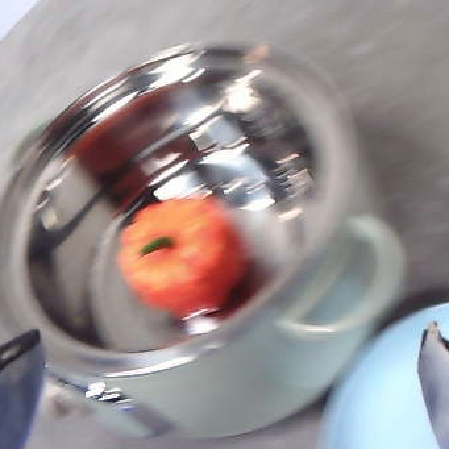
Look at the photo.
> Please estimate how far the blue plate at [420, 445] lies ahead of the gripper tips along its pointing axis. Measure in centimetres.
16.6 cm more.
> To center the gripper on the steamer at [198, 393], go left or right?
Confirmed: left.
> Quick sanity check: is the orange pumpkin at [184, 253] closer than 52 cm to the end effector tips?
yes
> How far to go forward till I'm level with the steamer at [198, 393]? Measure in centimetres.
14.5 cm ahead.
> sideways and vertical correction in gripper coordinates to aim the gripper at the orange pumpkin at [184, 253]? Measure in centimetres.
Go 2.9 cm left and 7.1 cm down.
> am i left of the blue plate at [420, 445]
yes
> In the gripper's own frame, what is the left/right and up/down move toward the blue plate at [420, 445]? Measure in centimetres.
Move 11.1 cm right and 17.3 cm down.
